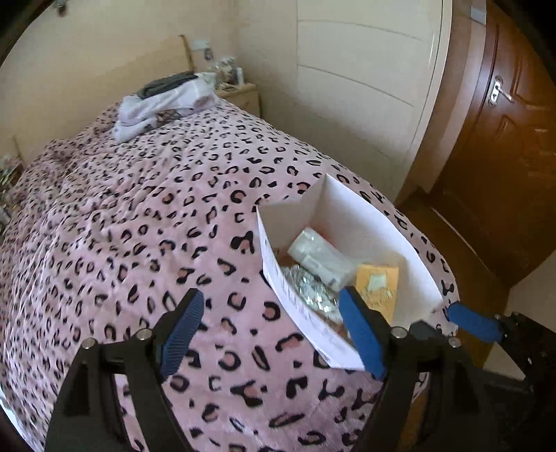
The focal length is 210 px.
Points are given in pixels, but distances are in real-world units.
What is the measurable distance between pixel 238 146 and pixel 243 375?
1.857 ft

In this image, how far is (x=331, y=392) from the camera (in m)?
0.24

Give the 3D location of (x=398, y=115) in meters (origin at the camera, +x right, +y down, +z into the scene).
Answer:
(0.531, -0.490, 0.682)

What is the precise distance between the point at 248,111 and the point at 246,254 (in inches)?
60.25

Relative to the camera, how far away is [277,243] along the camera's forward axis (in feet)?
0.81

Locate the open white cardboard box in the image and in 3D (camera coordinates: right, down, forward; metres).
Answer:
[365,226], at (0.113, -0.007, 0.241)

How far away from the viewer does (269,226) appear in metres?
0.23

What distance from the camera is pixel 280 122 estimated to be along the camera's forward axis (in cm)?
145.9

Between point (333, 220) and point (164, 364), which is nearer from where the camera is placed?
point (164, 364)

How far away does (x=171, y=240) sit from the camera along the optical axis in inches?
15.23

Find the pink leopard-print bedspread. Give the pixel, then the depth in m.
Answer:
(139, 226), 0.416 m

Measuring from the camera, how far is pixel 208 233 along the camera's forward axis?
0.39m

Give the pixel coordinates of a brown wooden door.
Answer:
(504, 156)

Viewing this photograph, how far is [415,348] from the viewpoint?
2.35 inches

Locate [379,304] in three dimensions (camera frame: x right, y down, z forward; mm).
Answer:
(109, 73, 189)

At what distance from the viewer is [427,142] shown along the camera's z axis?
71.0 cm

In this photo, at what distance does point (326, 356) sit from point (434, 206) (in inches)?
53.29

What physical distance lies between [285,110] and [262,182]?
44.90 inches

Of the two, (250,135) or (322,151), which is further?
(322,151)

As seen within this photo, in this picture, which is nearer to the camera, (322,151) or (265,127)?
(265,127)
